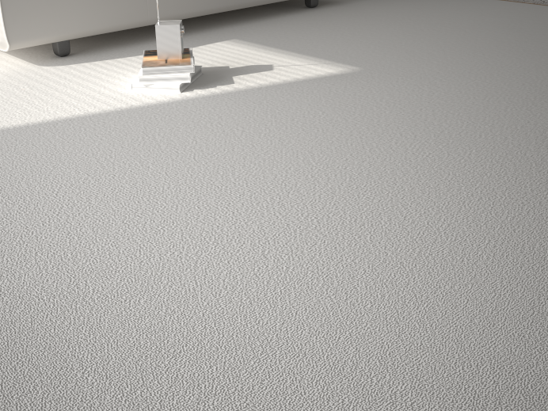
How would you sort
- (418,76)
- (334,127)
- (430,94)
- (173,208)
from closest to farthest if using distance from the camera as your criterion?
(173,208) → (334,127) → (430,94) → (418,76)

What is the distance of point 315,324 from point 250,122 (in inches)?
41.8

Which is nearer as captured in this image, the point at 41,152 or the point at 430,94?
the point at 41,152

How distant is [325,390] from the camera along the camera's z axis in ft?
3.56

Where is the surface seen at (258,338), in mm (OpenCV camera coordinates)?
(-26, 220, 1201)

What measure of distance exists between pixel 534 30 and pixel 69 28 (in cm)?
214

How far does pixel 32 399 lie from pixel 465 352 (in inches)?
26.6

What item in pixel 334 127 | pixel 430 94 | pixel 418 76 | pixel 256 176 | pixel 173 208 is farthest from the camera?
pixel 418 76

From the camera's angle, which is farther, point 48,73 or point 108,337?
point 48,73

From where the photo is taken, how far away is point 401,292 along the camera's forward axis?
1.32 metres

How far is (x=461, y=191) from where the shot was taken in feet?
5.58

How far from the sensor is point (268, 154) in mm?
1932

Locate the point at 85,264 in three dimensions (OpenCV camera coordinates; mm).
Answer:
(-379, 119, 1422)

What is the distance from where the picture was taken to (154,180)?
5.86ft

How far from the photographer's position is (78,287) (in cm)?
135

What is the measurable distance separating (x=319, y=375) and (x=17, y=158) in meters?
1.21

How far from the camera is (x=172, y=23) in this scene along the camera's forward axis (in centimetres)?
250

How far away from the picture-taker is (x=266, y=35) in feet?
10.9

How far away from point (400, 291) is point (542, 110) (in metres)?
1.19

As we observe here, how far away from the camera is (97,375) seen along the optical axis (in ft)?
3.68

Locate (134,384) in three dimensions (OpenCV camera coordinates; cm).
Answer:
(-21, 27, 110)

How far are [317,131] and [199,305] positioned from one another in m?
0.94

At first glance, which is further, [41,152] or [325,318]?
[41,152]
